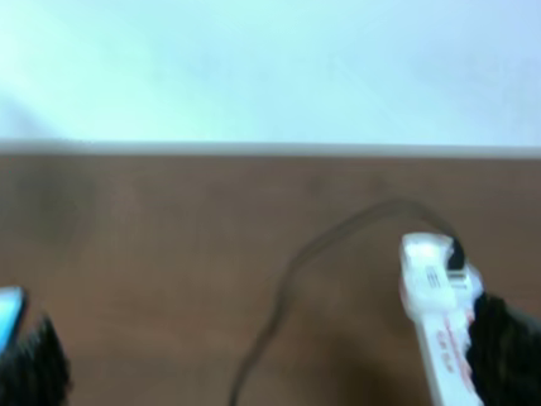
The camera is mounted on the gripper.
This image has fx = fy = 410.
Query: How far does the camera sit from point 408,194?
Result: Somewhere near 567 mm.
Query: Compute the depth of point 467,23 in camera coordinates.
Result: 515 mm.
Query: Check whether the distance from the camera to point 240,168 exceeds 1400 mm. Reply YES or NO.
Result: NO
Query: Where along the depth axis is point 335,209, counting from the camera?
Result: Its depth is about 549 mm.
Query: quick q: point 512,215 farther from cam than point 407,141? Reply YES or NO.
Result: NO
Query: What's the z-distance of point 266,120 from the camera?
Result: The depth is 625 mm.
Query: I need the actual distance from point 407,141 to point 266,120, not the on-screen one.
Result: About 218 mm.
